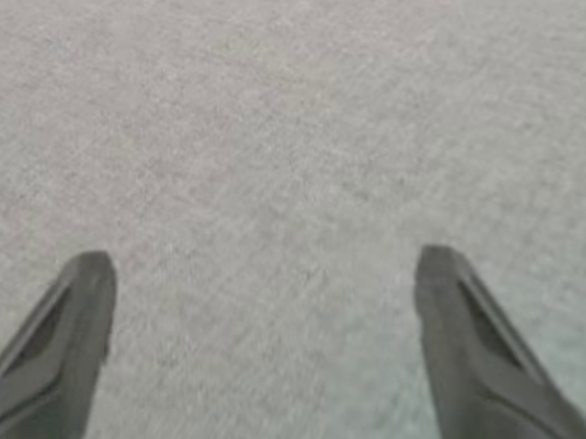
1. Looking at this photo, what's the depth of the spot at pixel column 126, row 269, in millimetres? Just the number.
155
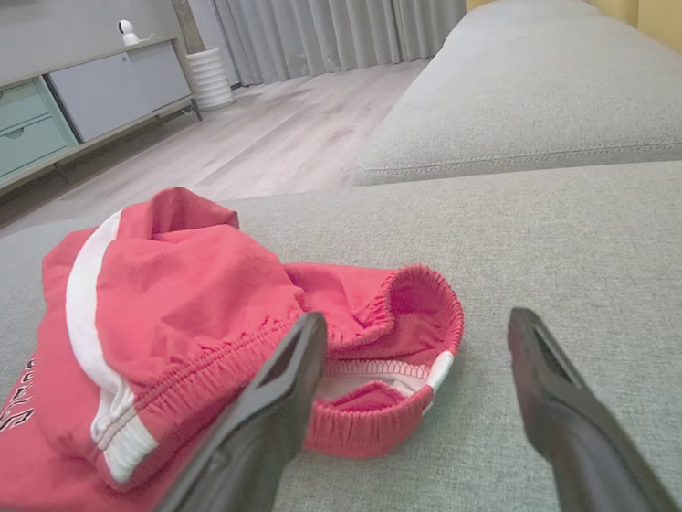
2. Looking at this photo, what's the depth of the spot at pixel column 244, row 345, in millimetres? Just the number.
183
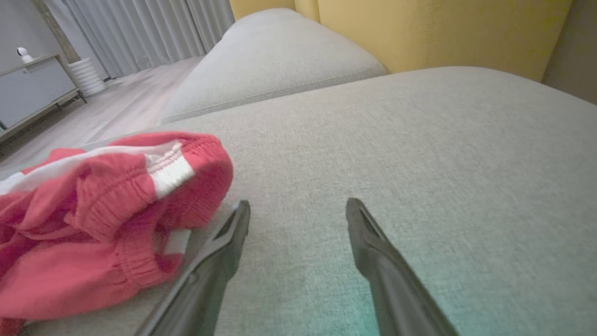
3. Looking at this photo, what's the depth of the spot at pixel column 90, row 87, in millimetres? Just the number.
2647
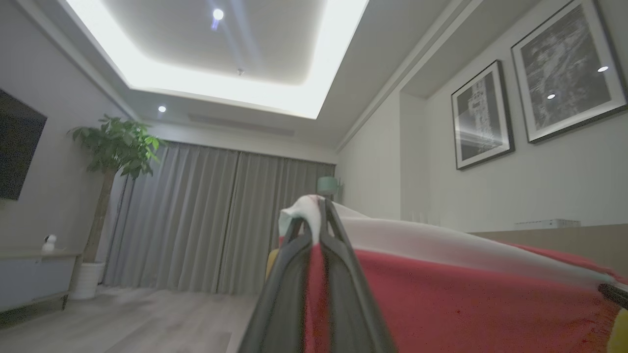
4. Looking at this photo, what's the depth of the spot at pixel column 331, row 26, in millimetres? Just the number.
1906
